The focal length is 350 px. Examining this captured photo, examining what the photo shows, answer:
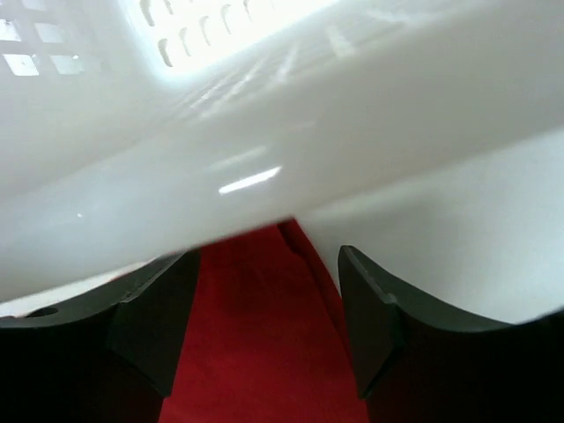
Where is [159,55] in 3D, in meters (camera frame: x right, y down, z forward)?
(-0.051, -0.066, 0.142)

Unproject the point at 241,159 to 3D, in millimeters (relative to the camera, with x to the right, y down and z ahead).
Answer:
(-18, -25, 150)

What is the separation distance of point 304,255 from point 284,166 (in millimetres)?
40

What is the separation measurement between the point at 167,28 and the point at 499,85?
0.129 meters

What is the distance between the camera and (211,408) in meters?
0.192

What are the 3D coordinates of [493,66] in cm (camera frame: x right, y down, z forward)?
(7.6, -5.4, 12.3)

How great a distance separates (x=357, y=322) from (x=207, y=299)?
0.276ft

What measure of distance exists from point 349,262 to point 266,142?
60 millimetres

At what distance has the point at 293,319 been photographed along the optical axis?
16.5 cm

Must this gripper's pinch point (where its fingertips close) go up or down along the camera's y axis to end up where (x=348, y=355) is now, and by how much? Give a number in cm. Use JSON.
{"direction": "down", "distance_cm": 5.0}

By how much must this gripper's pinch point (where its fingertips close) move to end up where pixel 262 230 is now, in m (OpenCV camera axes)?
(-0.003, -0.010, 0.008)

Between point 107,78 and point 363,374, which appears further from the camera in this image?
point 107,78

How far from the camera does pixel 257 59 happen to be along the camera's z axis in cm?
13.6

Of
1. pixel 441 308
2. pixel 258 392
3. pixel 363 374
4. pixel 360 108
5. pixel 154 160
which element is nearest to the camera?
pixel 441 308

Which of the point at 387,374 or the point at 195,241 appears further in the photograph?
the point at 195,241

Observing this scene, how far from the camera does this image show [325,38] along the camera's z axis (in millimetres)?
129

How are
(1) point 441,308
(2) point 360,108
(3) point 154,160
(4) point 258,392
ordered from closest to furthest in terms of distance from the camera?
(1) point 441,308, (2) point 360,108, (3) point 154,160, (4) point 258,392

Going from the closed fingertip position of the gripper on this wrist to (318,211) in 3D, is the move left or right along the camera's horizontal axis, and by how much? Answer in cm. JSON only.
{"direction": "right", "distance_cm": 2.2}

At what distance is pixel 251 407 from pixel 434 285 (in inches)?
4.63

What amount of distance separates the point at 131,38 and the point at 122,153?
50 mm

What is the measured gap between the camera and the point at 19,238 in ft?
0.611

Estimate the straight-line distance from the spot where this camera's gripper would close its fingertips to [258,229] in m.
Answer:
0.014

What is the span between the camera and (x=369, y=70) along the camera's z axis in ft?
0.431

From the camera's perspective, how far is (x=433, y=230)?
0.471ft

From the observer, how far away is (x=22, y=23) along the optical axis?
14.5 cm

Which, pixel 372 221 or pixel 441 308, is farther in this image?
pixel 372 221

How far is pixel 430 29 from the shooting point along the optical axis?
12.4 cm
